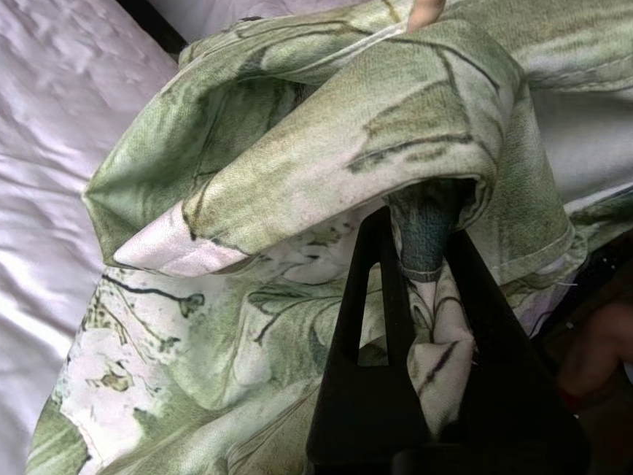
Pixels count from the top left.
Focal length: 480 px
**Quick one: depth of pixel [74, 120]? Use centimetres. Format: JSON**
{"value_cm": 64.1}

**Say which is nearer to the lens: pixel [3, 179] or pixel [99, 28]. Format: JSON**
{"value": "pixel [3, 179]"}

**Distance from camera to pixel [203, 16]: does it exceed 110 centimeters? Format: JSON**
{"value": true}

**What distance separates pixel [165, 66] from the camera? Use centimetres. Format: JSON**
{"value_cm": 84.9}

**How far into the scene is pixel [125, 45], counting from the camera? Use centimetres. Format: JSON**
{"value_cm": 83.2}

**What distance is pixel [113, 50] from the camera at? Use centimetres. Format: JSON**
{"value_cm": 80.4}

